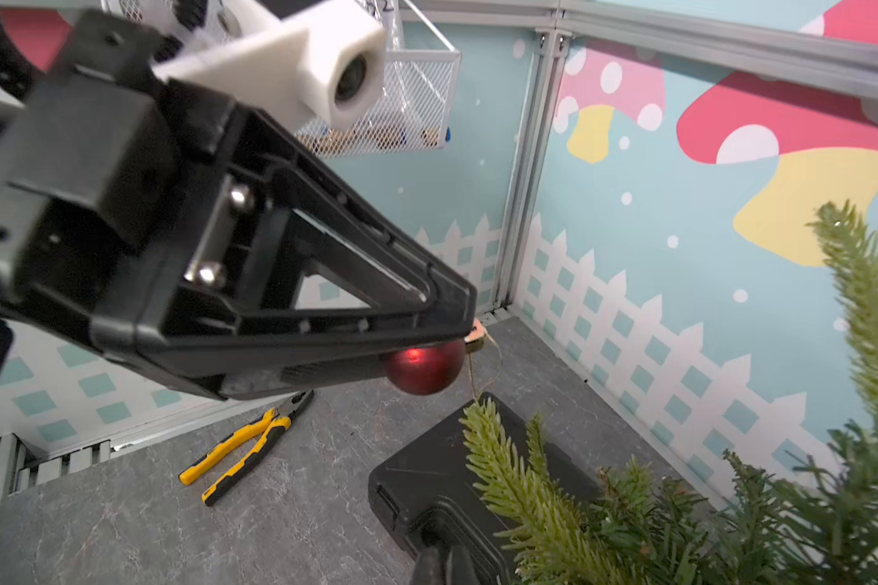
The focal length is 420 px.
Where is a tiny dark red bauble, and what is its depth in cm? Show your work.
Location: (421, 369)
Edges: (387, 377), (461, 363)
Apparent span = sqrt((461 - 387)^2 + (377 - 363)^2) = 75 px
Physical span ≈ 2.4 cm
Depth = focal length * physical span / apparent span = 420 * 2.4 / 75 = 13.4 cm
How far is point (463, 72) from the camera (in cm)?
53.7
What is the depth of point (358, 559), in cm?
43.4
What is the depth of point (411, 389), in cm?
13.5
